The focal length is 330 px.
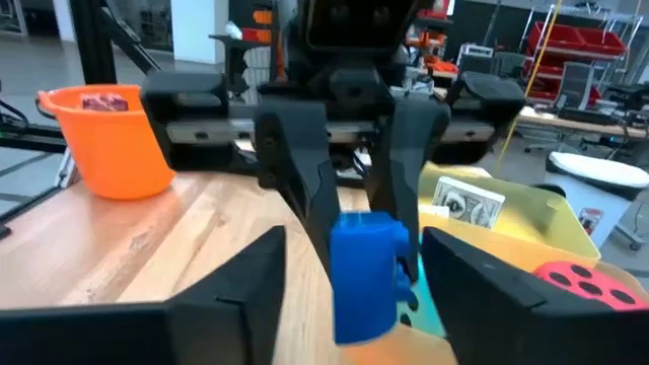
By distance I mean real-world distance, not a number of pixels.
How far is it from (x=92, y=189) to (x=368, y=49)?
445 mm

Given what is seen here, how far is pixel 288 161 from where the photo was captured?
5.39 inches

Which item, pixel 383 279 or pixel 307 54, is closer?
pixel 383 279

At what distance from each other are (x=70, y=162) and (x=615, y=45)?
16.054 ft

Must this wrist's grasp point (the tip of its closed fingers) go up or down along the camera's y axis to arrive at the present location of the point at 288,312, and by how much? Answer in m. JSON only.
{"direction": "down", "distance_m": 0.103}

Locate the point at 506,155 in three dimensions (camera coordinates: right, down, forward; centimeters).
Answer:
(197.0, -32.0, 357.8)

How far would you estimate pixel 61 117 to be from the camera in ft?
1.223

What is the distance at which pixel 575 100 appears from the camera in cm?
342.0

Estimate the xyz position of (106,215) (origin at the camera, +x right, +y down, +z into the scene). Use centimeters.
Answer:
(-28.0, 3.9, 41.6)

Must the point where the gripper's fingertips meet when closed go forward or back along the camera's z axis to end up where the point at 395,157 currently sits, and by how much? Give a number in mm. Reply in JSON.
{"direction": "forward", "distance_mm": 32}

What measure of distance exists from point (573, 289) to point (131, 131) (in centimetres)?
48.1

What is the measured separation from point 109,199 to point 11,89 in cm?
388.9

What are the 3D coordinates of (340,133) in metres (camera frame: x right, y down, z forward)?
(0.007, -0.026, 0.169)

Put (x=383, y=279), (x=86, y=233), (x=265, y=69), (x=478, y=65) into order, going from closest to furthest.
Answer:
(x=383, y=279) → (x=86, y=233) → (x=478, y=65) → (x=265, y=69)

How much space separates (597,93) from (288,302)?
14.667ft

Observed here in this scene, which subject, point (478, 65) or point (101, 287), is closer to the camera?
point (101, 287)

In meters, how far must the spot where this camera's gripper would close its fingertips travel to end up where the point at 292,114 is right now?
0.061

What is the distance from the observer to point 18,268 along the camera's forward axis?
32.1cm

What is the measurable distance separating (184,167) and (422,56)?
6.770ft

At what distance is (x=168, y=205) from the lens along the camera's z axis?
0.456 m

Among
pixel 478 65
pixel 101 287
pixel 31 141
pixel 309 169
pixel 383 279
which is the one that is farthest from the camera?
pixel 478 65

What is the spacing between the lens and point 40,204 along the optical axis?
420 mm

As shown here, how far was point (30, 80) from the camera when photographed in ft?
11.267

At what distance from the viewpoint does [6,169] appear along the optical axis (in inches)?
78.07

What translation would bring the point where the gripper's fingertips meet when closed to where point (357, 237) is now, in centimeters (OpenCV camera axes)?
(-0.1, -0.2, -0.7)

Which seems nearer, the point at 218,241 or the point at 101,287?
the point at 101,287

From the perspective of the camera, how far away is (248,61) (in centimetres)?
259.3
